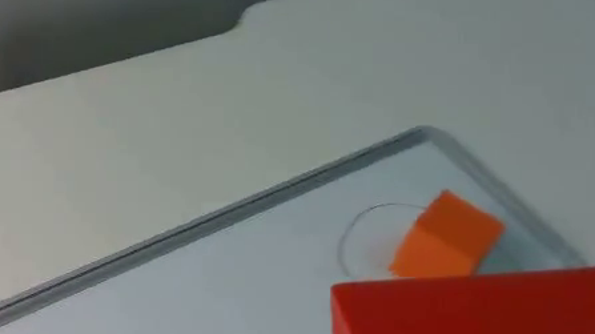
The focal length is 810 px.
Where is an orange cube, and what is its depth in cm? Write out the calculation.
Location: (453, 236)
Endpoints: (414, 225), (477, 267)
Apparent span = sqrt((477 - 414)^2 + (267 - 225)^2) = 76 px
True span: about 5.0 cm
Distance = focal length * true span / apparent span = 810 * 5.0 / 76 = 53.3 cm
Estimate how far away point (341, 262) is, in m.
0.600
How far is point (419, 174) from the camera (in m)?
0.685
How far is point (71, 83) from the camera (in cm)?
70.3
